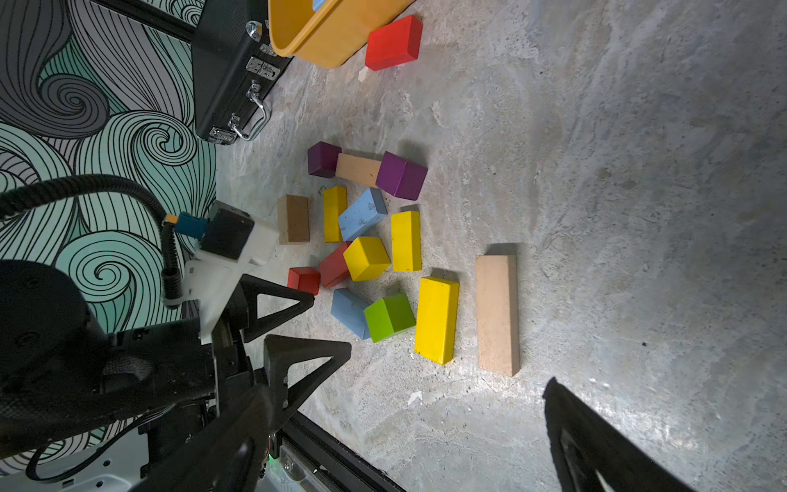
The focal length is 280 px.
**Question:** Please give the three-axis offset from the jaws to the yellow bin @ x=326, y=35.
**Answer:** About 7.7 centimetres to the left, 13.8 centimetres up and 27.3 centimetres forward.

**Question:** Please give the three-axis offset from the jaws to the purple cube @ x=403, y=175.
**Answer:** About 0.1 centimetres to the right, 3.2 centimetres up and 16.8 centimetres forward.

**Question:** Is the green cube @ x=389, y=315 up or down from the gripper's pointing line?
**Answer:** For pointing at the green cube @ x=389, y=315, the required vertical shift in the gripper's frame is down.

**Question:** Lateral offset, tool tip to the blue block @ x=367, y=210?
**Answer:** Should be 3.5 centimetres to the left.

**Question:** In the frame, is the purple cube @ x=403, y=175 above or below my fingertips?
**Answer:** In the frame, the purple cube @ x=403, y=175 is above the fingertips.

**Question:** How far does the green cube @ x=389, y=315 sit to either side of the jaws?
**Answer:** It comes to 1.0 centimetres to the left.

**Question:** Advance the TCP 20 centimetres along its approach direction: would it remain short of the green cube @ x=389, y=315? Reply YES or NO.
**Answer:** NO

